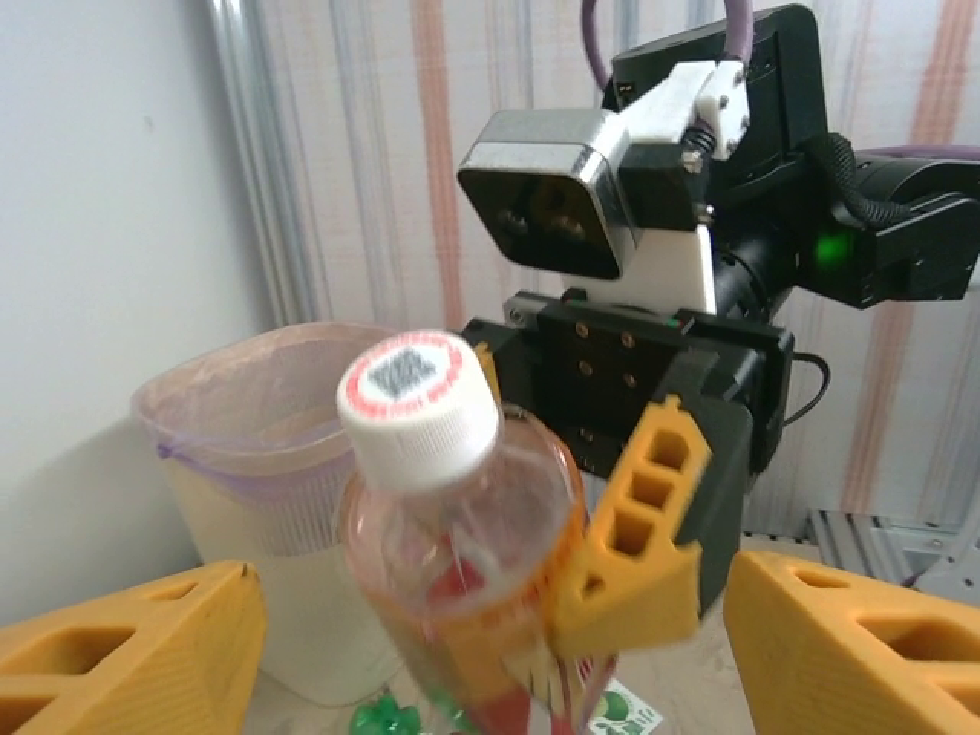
the white cap grasp width: 2.8 centimeters.
depth to the white cap: 10.8 centimeters.
